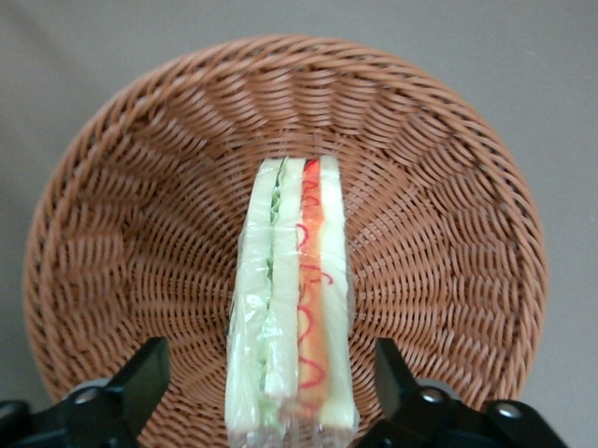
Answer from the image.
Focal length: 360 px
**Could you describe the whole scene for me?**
A round, brown woven basket sits on a plain grey surface, seen from above. Inside it is a long item in clear wrapping that looks like a sandwich, with pale bread-like layers, a green filling and an orange-red strip with red squiggles. The two black fingers of a gripper reach in from the lower left and lower right.

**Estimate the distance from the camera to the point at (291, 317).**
150 millimeters

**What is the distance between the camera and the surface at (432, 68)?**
233 millimeters

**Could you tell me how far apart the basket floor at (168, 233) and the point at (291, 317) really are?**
123 millimeters

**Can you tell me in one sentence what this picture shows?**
A plastic-wrapped sandwich-like item with white, green and orange-red layers lies in a round brown wicker basket, with two black gripper fingers at the bottom of the view.

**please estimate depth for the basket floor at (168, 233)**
235 millimeters

